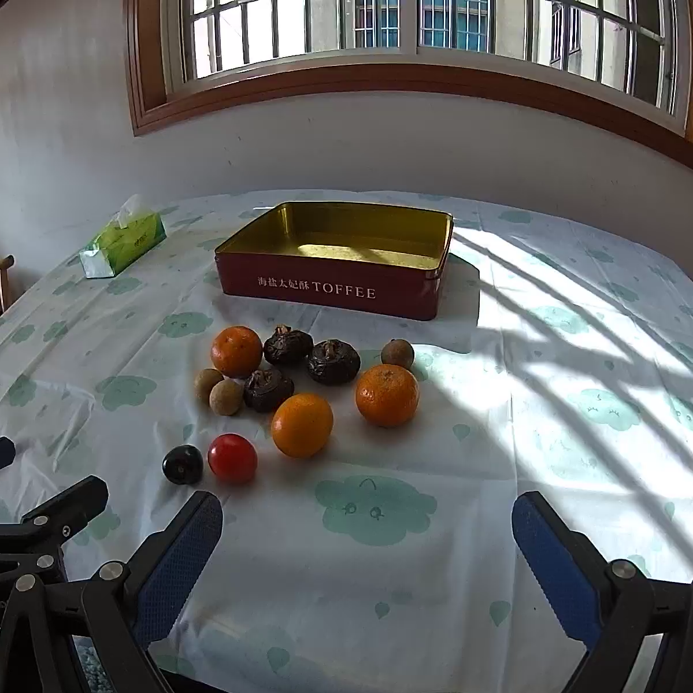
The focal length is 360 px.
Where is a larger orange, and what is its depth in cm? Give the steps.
Position in the image: (303, 421)
Edge pixels: (291, 457), (312, 393)
Apparent span = sqrt((312 - 291)^2 + (457 - 393)^2) = 67 px
Physical span: about 4.0 cm
Depth = focal length * physical span / apparent span = 360 * 4.0 / 67 = 21.5 cm
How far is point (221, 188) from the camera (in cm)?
77.7
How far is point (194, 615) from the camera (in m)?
0.147
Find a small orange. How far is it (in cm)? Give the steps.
Position in the image: (386, 389)
Edge pixels: (355, 395), (418, 395)
Apparent span = 418 - 355 = 63 px
Physical span: about 4.1 cm
Depth = focal length * physical span / apparent span = 360 * 4.1 / 63 = 23.4 cm
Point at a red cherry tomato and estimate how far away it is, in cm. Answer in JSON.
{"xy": [232, 458], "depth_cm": 19.3}
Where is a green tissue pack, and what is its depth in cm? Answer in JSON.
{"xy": [136, 228], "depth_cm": 44.3}
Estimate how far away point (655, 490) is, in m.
0.188
